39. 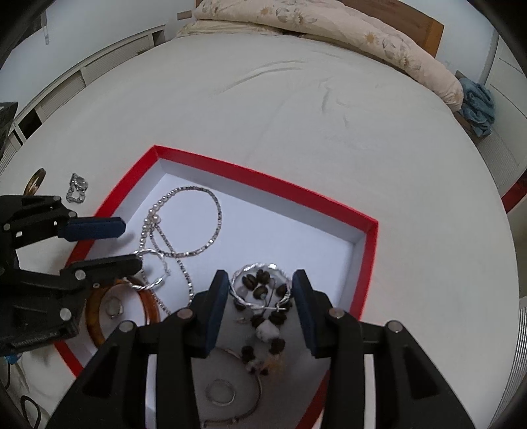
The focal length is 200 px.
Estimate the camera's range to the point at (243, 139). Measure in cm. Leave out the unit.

22.2

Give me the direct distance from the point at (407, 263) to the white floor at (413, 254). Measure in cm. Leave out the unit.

1.5

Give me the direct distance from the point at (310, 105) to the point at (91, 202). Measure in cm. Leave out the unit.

33.7

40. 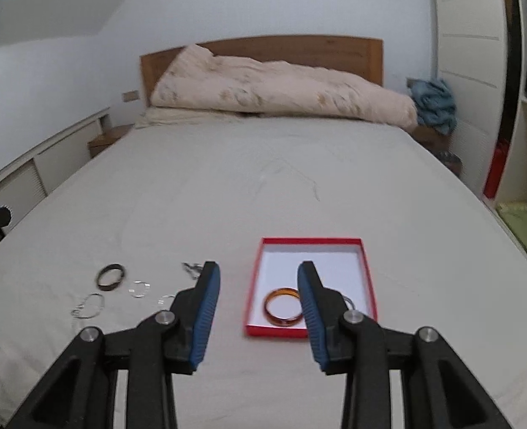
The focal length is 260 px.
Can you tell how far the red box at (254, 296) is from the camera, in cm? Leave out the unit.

44.6

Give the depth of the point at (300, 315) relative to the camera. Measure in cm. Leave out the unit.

40.4

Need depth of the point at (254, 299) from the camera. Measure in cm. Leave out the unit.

44.1

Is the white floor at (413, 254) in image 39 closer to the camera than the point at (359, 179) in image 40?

yes

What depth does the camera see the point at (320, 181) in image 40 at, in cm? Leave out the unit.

79.0

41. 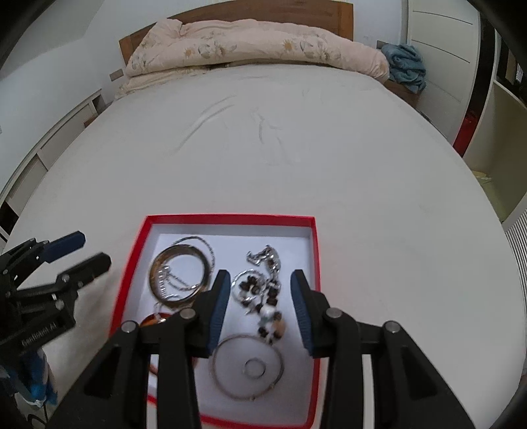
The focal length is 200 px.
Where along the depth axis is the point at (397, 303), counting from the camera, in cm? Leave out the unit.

17.4

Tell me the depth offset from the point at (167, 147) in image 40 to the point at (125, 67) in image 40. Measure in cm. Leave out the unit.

52.8

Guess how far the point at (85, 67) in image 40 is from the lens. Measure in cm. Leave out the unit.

145.0

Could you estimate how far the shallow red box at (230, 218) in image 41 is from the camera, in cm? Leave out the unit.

21.5

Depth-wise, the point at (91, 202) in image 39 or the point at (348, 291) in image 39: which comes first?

point at (348, 291) in image 39

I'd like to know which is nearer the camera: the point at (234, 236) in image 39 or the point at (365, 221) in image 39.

point at (365, 221) in image 39

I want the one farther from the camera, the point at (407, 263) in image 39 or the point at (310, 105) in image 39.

point at (310, 105) in image 39

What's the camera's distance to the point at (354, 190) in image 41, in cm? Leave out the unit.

27.4

